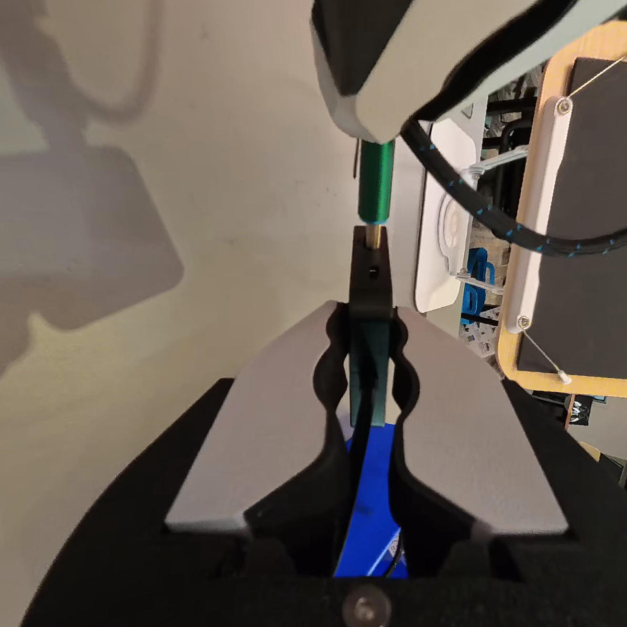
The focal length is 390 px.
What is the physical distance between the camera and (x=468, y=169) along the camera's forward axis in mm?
496

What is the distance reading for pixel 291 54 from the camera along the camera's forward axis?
25.6 cm

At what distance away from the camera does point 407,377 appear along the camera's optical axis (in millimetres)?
93

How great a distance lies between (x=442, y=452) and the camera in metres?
0.07

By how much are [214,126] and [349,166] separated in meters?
0.13

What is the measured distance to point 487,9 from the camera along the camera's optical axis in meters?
0.06

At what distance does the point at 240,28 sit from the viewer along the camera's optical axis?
226 millimetres

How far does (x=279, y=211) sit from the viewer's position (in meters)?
0.27

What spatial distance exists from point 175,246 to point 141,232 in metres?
0.02

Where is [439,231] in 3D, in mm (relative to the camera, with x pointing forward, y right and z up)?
(469, 160, 100)

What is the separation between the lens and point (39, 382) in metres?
0.17

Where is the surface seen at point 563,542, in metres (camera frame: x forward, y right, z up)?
(0.053, 0.040, -0.036)

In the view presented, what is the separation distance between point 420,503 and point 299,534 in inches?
0.89

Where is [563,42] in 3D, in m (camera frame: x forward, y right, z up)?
(0.085, 0.057, 0.061)

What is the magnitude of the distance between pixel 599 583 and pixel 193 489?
0.07 meters

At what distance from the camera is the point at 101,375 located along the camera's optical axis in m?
0.19
